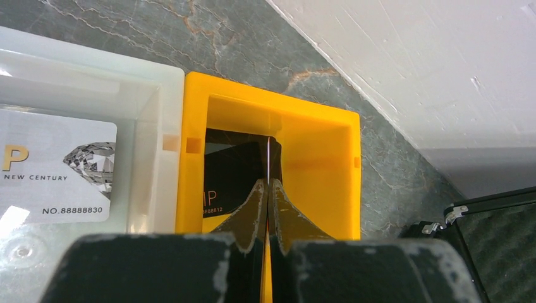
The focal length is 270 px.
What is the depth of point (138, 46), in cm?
18.7
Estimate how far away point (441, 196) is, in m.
0.403
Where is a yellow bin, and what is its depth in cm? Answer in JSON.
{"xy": [313, 129], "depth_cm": 19.0}
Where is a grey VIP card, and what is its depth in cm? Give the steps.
Location: (56, 148)
Edge pixels: (58, 116), (58, 222)
Size in pixels = 222 − 116 = 106 px
Physical size ≈ 5.3 cm
Depth = focal length × physical size ÷ size in pixels = 270 × 5.3 ÷ 106 = 13.5 cm
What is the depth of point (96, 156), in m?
0.145
